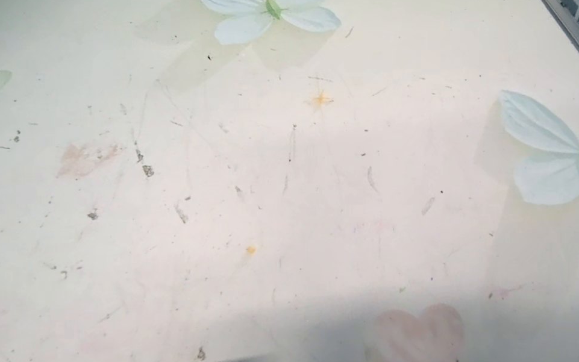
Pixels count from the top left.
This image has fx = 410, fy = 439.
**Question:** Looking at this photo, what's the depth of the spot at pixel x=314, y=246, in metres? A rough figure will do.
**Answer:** 0.19 m

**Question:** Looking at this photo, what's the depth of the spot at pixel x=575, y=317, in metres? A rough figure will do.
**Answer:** 0.15 m

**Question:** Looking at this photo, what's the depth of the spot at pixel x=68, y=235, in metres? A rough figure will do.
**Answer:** 0.21 m

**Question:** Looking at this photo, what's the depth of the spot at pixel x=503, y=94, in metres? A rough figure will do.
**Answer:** 0.24 m

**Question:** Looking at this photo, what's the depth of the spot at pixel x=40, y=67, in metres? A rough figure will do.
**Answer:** 0.29 m

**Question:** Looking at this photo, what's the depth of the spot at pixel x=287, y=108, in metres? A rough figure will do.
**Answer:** 0.25 m

